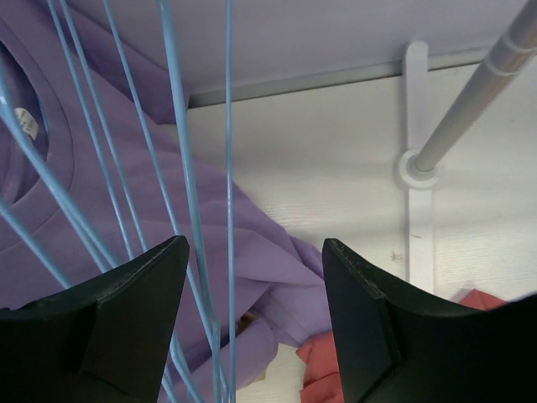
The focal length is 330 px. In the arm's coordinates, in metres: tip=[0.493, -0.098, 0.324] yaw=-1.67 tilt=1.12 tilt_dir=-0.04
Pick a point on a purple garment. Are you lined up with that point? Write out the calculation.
Purple garment: at (280, 287)
Where the gripper would land if it went straight down: (286, 269)
Error right in the image: about -0.010 m
Error up in the image: about -0.020 m
Image right, in the arm's axes = (cos(yaw), sin(yaw)) = (cos(-1.67), sin(-1.67)) = (-0.099, -0.995)
Image up, in the arm's axes = (-sin(yaw), cos(yaw)) = (0.995, -0.099)
Move = error right * image right + error up * image up = -0.010 * (-0.099, -0.995) + (-0.020) * (0.995, -0.099) = (-0.019, 0.012) m
Goal = tip + move = (0.493, -0.098) + (-0.019, 0.012) = (0.474, -0.086) m
Distance to move = sqrt((-0.019)^2 + 0.012^2) = 0.022 m
Lined up (within 0.02 m)? 0.022 >= 0.02, so no
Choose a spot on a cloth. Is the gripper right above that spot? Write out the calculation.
Cloth: at (321, 388)
Where the gripper would land if it went straight down: (286, 269)
Error right in the image: about 0.038 m
Error up in the image: about -0.137 m
Image right, in the arm's axes = (cos(yaw), sin(yaw)) = (cos(-1.67), sin(-1.67)) = (-0.099, -0.995)
Image up, in the arm's axes = (-sin(yaw), cos(yaw)) = (0.995, -0.099)
Move = error right * image right + error up * image up = 0.038 * (-0.099, -0.995) + (-0.137) * (0.995, -0.099) = (-0.140, -0.024) m
Goal = tip + move = (0.493, -0.098) + (-0.140, -0.024) = (0.353, -0.122) m
Distance to move = sqrt((-0.140)^2 + (-0.024)^2) = 0.142 m
Lined up (within 0.02 m)? 0.142 >= 0.02, so no
